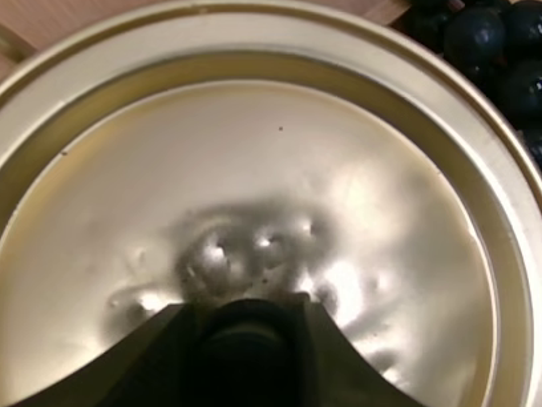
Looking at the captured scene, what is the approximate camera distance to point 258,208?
146 millimetres

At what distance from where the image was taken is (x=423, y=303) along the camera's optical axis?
0.489ft

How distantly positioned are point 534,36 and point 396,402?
155mm

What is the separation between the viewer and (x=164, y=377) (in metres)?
0.102

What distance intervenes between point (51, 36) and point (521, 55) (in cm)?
17.4

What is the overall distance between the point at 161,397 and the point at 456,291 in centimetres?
9.1

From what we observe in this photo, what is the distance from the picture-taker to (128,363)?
92mm

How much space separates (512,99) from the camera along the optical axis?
0.569 feet

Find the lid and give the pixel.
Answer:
(269,150)

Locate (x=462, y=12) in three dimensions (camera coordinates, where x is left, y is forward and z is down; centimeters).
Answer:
(-6.6, 17.4, -6.6)

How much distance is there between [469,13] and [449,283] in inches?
3.65

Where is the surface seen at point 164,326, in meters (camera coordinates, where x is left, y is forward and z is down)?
(0.023, 0.112, 0.026)

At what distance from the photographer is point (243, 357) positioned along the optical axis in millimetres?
114

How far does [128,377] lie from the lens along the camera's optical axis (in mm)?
86

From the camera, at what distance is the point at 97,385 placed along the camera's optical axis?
8.4cm
